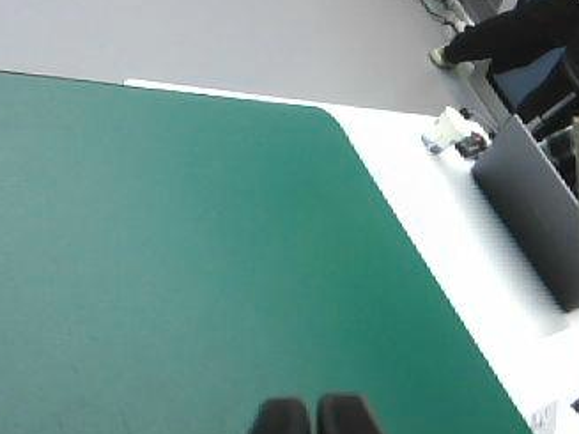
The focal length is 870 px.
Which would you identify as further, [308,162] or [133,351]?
[308,162]

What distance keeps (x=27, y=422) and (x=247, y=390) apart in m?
0.18

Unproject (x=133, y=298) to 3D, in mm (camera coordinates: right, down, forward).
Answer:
(-109, 57, 613)

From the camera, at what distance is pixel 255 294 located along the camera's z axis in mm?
714

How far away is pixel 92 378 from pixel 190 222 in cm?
19.3

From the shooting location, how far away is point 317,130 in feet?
3.17

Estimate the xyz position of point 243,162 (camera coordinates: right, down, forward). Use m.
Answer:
(-0.043, -0.051, 0.818)

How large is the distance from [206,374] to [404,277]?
0.35m

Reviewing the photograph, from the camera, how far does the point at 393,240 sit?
0.95 meters

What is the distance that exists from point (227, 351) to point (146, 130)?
0.680 feet

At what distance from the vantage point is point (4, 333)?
0.52m

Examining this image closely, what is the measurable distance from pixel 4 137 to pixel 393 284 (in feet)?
1.40

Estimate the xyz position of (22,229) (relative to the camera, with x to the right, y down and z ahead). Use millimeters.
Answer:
(-174, 8, 576)

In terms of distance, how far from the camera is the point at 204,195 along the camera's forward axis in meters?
0.74

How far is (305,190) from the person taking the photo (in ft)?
2.86

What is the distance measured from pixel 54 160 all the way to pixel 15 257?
0.10 m

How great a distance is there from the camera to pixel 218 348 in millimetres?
645

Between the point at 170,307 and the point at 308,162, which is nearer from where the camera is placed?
the point at 170,307

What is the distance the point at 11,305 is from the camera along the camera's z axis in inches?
21.10

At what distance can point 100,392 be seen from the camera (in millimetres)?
545

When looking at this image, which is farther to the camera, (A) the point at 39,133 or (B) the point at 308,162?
(B) the point at 308,162
